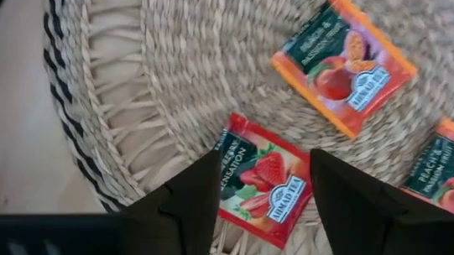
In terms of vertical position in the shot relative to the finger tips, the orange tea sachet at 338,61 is further up.
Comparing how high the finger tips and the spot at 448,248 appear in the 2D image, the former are higher.
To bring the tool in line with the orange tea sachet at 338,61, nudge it right.
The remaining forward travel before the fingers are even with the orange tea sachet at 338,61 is 3 inches.
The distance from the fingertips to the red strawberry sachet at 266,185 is 3 inches.
